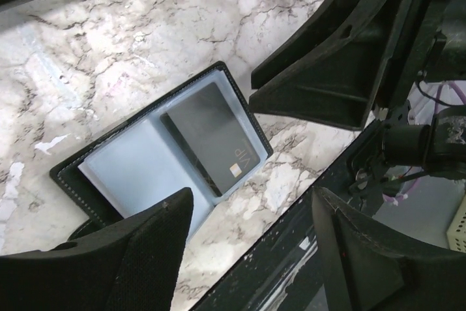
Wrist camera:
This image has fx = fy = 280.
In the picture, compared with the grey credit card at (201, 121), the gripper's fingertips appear lower.
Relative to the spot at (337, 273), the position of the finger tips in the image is higher.
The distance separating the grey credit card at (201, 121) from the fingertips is 10.7 centimeters.
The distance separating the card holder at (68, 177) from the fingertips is 12.0 centimeters.
